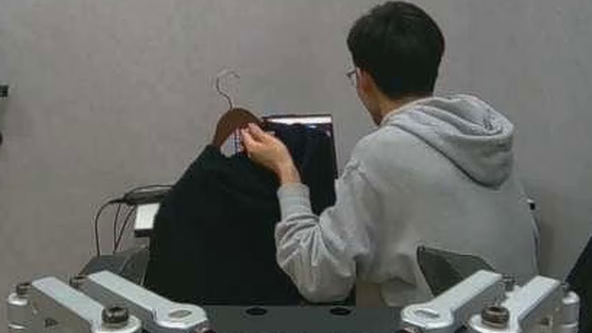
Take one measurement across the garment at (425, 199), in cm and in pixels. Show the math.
True size ≈ 47.4 cm
Edges: (277, 230), (517, 180)
Apparent size = √((517 - 277)² + (230 - 180)²) = 245 px
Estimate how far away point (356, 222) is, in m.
1.005
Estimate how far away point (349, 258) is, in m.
1.002
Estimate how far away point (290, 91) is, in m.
2.032
